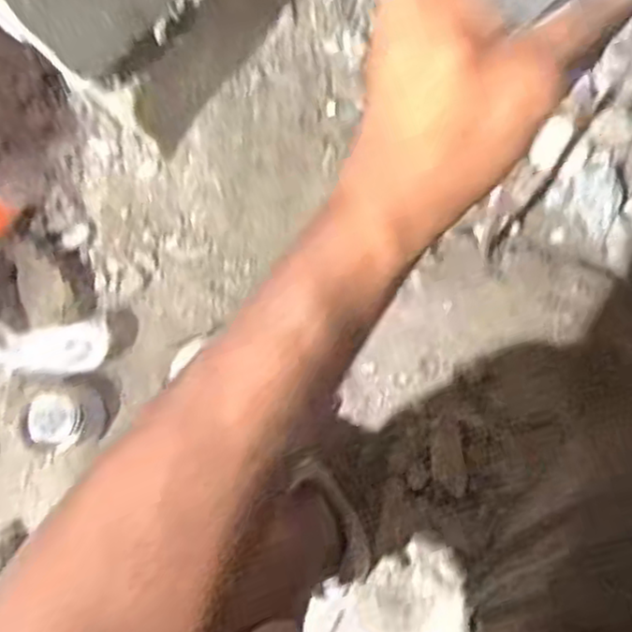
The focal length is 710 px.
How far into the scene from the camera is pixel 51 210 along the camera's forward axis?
0.865 m

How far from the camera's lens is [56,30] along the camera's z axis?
1.696ft

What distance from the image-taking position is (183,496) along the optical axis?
0.243 m

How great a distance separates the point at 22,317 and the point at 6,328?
19 mm

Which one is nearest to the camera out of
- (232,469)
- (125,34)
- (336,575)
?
(232,469)

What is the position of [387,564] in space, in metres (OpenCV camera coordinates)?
(0.081, 0.256, 0.790)

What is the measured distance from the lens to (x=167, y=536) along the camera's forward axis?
0.796ft

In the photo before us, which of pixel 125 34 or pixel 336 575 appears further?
pixel 336 575

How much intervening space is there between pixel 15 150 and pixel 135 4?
1.170 feet

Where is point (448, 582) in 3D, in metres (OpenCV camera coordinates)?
(0.142, 0.272, 0.771)

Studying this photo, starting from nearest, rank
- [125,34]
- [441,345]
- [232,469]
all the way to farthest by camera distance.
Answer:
[232,469] → [125,34] → [441,345]

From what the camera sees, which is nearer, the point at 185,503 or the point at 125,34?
the point at 185,503

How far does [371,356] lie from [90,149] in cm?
39.2

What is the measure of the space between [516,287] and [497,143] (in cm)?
56.7

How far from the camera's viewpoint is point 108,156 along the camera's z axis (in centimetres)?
81.1

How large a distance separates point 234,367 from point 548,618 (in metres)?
0.611

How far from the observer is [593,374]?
0.738 meters

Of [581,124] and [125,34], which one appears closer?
[125,34]

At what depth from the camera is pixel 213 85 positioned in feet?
2.467

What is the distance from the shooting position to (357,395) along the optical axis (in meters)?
0.818

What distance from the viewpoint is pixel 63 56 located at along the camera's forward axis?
1.788 ft

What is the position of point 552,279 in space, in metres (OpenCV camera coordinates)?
(0.264, -0.042, 0.759)

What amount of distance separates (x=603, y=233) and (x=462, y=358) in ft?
0.719
